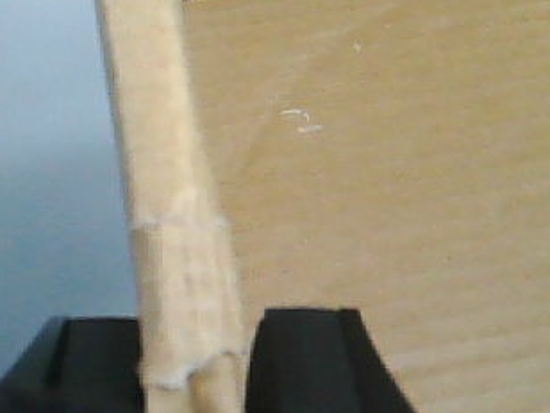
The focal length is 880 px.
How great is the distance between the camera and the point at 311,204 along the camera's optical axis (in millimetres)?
305

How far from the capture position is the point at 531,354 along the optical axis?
11.92 inches

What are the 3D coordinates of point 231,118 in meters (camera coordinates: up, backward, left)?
(0.031, -0.312, 0.016)

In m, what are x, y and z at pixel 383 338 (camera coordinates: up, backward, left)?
(-0.042, -0.296, -0.034)

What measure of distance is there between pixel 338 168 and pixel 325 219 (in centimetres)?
1.9

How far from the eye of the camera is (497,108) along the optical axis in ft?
1.08

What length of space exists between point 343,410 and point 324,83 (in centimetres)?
23.7

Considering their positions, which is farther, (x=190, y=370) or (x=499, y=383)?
(x=499, y=383)

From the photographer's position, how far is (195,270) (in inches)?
3.75

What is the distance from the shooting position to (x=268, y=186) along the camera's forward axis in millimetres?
306

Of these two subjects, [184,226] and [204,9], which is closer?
[184,226]

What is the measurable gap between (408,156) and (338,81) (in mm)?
37

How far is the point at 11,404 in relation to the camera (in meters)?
0.09

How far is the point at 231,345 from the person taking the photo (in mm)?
95

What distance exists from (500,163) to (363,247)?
6.2 centimetres

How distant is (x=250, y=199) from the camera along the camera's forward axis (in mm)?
304

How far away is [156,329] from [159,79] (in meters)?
0.03

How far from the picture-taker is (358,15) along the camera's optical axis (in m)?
0.34

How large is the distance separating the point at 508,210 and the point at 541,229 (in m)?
0.01

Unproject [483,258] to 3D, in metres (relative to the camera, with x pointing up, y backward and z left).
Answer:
(-0.017, -0.311, -0.070)

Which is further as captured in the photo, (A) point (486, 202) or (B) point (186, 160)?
(A) point (486, 202)
